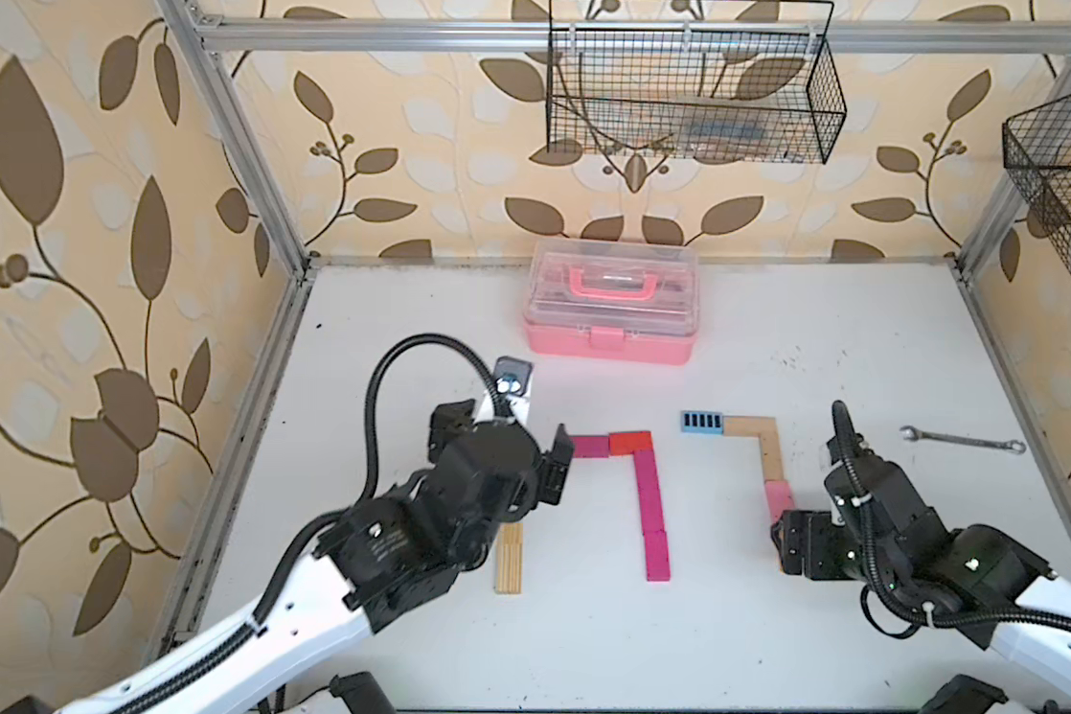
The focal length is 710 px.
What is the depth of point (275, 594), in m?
0.473
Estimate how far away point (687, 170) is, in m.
1.120
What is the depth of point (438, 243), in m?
1.244
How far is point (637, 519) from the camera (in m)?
0.933
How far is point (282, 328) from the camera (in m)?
1.204
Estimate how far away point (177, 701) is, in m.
0.432
